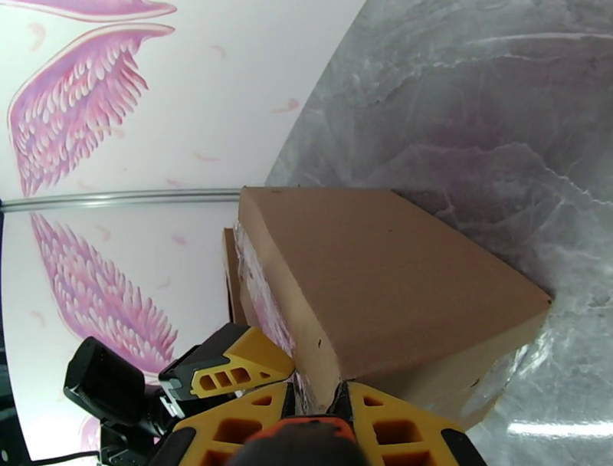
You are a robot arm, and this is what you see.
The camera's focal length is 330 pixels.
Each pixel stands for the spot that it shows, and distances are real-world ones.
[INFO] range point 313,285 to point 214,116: 559 mm
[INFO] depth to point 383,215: 258 mm
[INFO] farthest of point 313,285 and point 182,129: point 182,129
